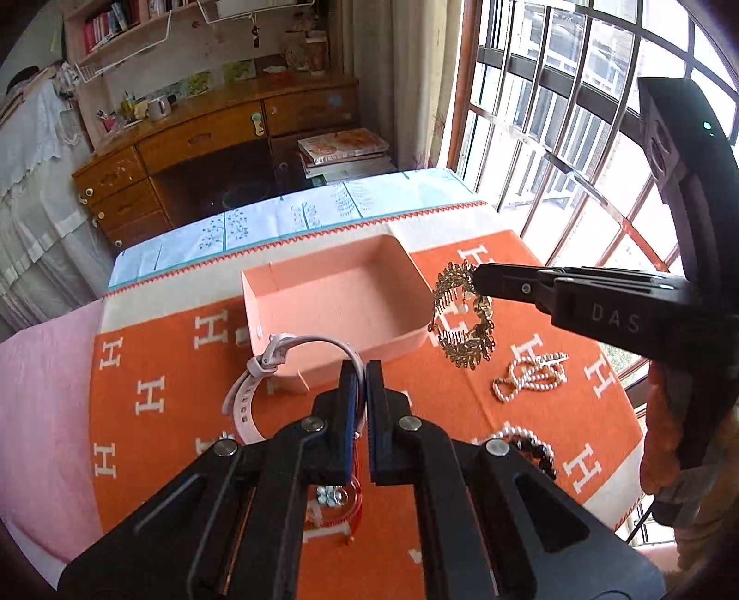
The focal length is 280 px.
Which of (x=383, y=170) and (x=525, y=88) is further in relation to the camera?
(x=383, y=170)

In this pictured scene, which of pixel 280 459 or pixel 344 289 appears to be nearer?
pixel 280 459

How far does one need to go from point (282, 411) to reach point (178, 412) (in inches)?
4.74

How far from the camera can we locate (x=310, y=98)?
81.5 cm

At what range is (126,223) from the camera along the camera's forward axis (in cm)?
87.0

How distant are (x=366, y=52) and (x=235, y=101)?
0.489 meters

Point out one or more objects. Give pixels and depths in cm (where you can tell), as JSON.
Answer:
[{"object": "pink watch", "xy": [259, 369]}, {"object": "gold bracelet", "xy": [462, 323]}, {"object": "orange blanket", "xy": [545, 415], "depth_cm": 23.0}, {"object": "barred window", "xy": [568, 138]}, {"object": "wooden desk", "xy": [221, 138], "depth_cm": 81.3}, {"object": "pink box", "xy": [276, 295], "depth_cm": 32.2}]

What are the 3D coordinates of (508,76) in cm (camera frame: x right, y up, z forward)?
(39.3, 57.4, 52.4)

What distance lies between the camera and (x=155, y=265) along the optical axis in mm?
363

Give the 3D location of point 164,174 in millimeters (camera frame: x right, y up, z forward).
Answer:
(-807, 471, 882)

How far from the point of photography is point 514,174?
2.150 feet

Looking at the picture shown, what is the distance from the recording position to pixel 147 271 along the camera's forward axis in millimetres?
355

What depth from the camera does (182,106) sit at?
0.837 m

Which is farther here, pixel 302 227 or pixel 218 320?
pixel 302 227

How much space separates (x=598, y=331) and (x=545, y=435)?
0.236 m

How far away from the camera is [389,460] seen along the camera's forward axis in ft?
0.231

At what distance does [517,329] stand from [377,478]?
0.286 m

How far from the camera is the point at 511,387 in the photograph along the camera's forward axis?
9.93 inches
